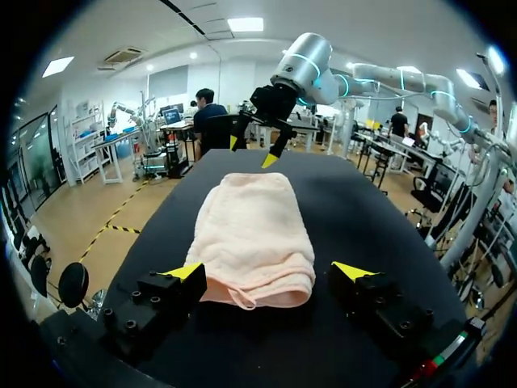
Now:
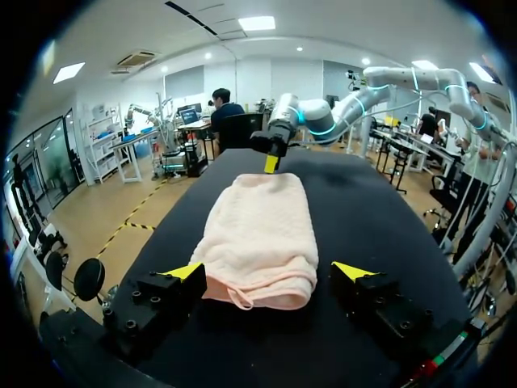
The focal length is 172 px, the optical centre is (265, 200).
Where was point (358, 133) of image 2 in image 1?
[339, 136]
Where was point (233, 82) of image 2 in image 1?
[216, 83]
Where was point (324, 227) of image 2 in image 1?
[314, 225]
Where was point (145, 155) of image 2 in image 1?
[126, 156]
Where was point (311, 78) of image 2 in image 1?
hidden
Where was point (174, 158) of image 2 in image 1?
[155, 159]
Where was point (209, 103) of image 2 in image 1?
[192, 103]
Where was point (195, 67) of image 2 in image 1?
[179, 66]
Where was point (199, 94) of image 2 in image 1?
[182, 94]
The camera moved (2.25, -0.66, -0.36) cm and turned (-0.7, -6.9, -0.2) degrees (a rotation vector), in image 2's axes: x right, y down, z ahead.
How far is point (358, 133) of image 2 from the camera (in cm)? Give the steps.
In image 1: (339, 136)
Lens distortion: too large to triangulate
Depth by eye ≈ 266.2 cm
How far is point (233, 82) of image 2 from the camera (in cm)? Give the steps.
In image 1: (216, 83)
Lens distortion: too large to triangulate
Depth by eye ≈ 354.1 cm
